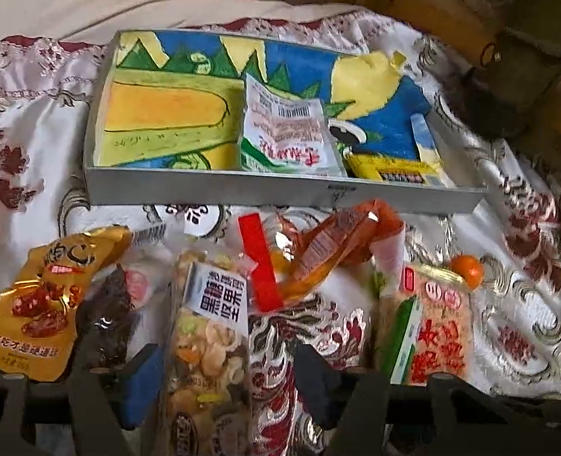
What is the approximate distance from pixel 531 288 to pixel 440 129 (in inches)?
7.93

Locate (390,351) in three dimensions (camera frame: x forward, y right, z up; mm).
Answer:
(220, 66, -71)

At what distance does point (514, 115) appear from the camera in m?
0.42

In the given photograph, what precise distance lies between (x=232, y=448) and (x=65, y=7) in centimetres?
47.8

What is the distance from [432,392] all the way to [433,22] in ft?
2.28

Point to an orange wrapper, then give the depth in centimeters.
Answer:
(349,244), 23.3 centimeters

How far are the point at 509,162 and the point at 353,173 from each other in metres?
0.25

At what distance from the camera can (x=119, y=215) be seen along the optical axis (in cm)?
25.9

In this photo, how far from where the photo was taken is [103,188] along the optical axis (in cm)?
25.2

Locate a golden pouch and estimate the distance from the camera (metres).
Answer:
(38, 308), 0.168 metres

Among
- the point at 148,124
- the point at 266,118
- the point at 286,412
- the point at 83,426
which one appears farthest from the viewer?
the point at 266,118

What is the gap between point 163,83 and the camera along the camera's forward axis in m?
0.39

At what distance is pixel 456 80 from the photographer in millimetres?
504

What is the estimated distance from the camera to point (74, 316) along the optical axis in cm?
16.9

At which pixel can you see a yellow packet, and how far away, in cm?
(397,169), 36.2 cm

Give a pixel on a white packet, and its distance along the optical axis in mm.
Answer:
(285, 131), 362 mm

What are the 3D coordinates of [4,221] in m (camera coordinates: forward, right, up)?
(0.202, -0.169, 0.007)

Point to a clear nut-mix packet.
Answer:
[209, 356]

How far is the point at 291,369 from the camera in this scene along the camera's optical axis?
0.669ft

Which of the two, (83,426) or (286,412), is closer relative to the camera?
(83,426)

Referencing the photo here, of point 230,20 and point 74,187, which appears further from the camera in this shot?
point 230,20

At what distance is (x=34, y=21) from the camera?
0.34m
